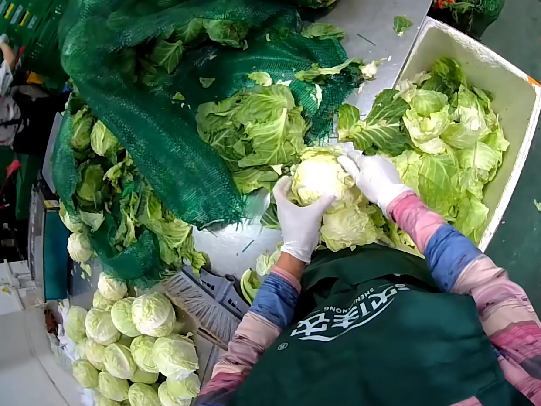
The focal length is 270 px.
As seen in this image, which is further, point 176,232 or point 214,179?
point 176,232

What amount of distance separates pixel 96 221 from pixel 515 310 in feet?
3.67

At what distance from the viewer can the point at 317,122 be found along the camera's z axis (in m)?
0.54

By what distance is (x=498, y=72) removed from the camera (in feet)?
1.68

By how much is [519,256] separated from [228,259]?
1437mm

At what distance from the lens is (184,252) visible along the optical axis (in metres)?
0.67

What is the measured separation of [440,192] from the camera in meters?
0.52

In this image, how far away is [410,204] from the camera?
36.8cm

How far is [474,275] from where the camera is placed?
264 millimetres

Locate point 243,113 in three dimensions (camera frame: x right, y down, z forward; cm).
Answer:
(-6.2, -18.8, 54.8)

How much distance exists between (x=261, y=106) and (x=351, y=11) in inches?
13.96

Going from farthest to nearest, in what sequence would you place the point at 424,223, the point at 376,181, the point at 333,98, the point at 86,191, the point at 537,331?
the point at 86,191, the point at 333,98, the point at 376,181, the point at 424,223, the point at 537,331

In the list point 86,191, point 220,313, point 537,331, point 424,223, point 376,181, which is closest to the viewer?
point 537,331

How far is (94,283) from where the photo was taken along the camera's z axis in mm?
871

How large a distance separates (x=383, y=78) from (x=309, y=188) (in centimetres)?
30.4

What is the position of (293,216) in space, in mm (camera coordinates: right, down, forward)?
(37, 23, 436)

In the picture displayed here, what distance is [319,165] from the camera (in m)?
0.47

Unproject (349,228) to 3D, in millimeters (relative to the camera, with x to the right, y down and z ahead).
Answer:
(162, 54, 536)

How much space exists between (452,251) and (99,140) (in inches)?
35.96

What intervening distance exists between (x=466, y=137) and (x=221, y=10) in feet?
2.07

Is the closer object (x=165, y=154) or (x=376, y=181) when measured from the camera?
(x=376, y=181)

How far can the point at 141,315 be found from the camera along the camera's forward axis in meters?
0.60
